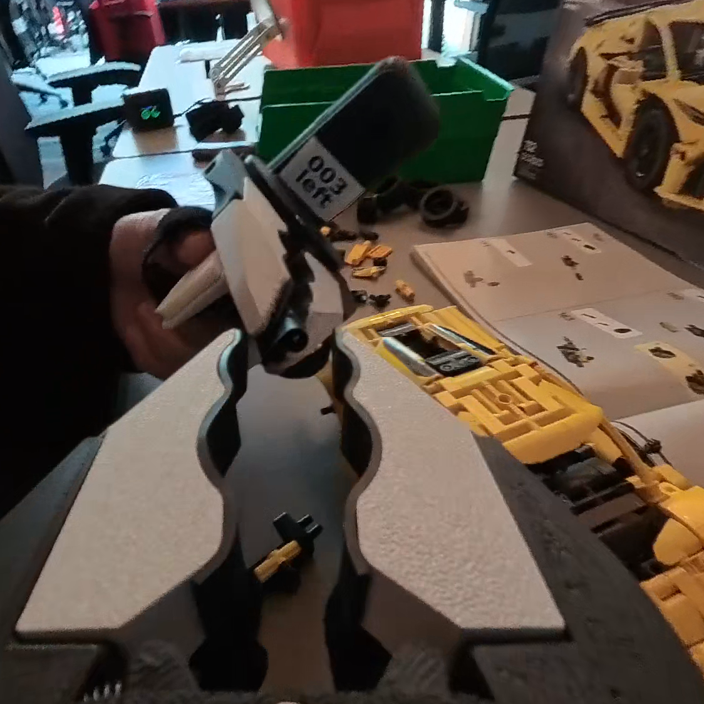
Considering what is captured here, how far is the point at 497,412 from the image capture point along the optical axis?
9.53 inches

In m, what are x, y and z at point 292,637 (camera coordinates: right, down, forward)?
(-0.028, 0.129, 0.216)

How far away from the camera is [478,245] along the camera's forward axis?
0.52 m

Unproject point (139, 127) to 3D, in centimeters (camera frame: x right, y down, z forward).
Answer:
(-37.7, -38.6, 87.2)

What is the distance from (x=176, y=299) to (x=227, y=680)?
160 mm

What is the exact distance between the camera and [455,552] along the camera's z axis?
0.07 meters

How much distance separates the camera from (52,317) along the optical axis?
0.938ft

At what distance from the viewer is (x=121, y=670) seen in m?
0.06

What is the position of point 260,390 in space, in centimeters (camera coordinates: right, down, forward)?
(-6.8, 2.9, 34.9)

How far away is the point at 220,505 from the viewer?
0.08 meters

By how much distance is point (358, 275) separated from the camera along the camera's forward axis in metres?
0.48

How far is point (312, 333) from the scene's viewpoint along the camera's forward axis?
169 mm

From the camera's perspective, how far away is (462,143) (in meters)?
0.64
